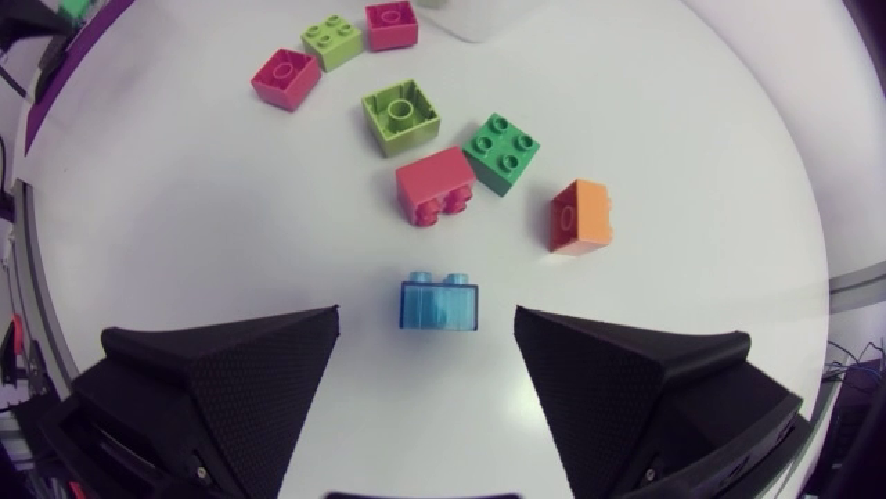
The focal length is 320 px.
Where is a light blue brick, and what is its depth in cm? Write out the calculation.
Position in the image: (442, 304)
Endpoints: (401, 300), (478, 303)
Size in the image = sqrt((478 - 401)**2 + (303 - 300)**2) = 77 px
Real size ~ 3.1 cm
Distance = focal length * real size / size in the image = 320 * 3.1 / 77 = 12.9 cm
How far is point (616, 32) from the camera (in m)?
0.224
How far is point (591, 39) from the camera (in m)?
0.215
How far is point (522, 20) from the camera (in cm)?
21.2
